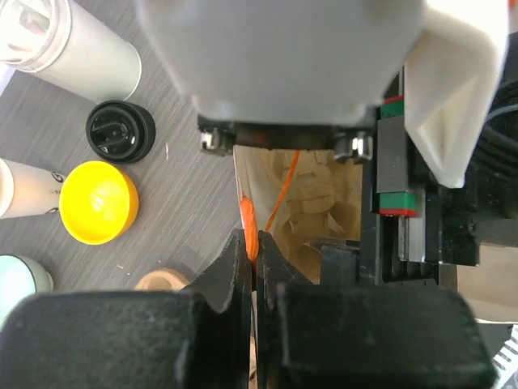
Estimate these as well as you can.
Tell me the width of the black lid in the real world.
(A) 2.4 in
(B) 3.5 in
(B) 3.5 in
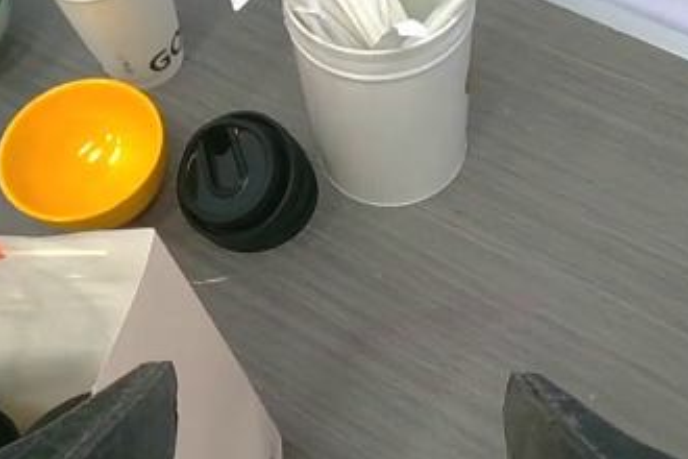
Tell me the width of the round black plastic lid near <249, 190> in the real world.
(A) 15.0 in
(B) 1.8 in
(C) 7.4 in
(D) 3.7 in
(D) 3.7 in
